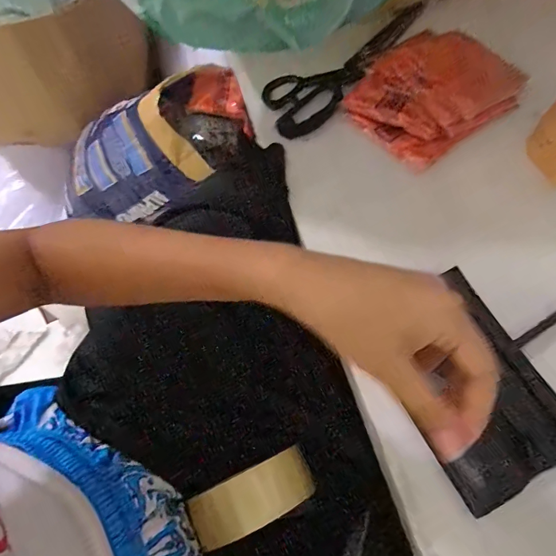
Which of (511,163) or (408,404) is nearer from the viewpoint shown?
(408,404)

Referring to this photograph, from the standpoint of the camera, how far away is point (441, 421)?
20.0 cm

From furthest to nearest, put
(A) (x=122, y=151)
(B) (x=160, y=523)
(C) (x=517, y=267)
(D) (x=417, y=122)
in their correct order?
(A) (x=122, y=151) → (D) (x=417, y=122) → (C) (x=517, y=267) → (B) (x=160, y=523)

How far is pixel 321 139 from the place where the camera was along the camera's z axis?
47.0cm

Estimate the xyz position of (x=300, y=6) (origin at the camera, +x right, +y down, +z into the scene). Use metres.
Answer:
(0.026, -0.323, 0.467)

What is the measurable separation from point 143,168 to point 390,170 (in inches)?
24.50

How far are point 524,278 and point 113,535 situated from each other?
43.9 centimetres

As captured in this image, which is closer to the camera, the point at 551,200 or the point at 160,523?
the point at 160,523

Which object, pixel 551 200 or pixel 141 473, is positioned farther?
pixel 551 200

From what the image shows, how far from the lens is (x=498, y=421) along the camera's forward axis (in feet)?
1.16

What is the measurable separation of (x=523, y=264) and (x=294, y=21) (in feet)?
1.23

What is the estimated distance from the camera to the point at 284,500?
36.2 centimetres

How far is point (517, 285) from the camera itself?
398 mm

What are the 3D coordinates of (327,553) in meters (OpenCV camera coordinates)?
(0.050, 0.281, 0.401)

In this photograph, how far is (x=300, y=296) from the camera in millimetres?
208

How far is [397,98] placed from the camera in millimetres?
462

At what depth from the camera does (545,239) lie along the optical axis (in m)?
0.41

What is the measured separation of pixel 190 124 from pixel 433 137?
0.56 m

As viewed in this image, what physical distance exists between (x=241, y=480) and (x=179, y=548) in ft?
0.24

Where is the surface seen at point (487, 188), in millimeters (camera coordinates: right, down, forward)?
(232, -99, 435)

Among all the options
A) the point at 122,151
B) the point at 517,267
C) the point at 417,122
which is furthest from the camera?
the point at 122,151

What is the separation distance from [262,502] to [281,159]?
359mm

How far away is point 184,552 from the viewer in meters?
0.35
